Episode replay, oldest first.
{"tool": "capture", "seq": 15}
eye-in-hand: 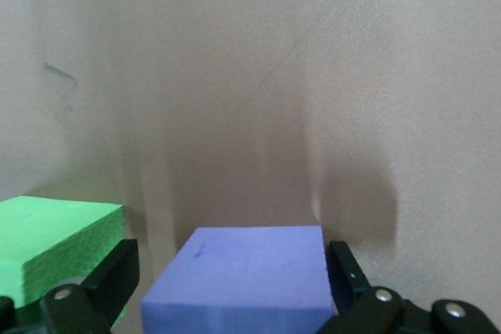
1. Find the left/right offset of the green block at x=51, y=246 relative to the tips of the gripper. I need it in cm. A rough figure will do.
6 cm left
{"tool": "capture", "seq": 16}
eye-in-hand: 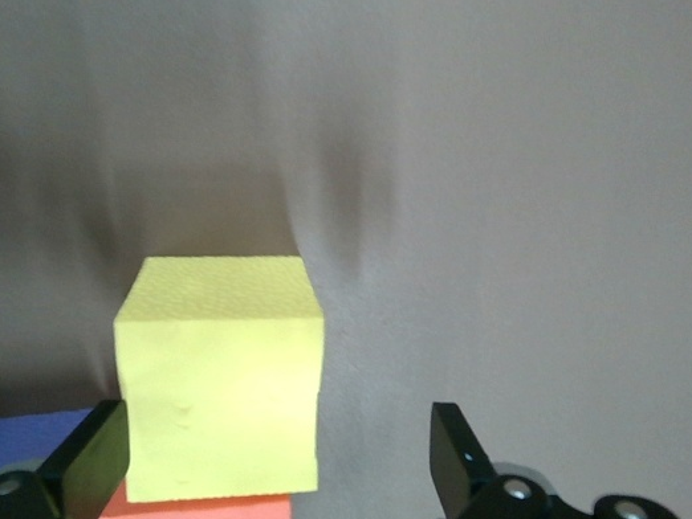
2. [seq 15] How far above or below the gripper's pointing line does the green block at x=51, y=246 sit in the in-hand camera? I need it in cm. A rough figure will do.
3 cm up
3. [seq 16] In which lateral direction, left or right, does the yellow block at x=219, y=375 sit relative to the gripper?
left
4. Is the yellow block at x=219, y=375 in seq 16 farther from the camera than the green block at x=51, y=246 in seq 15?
yes
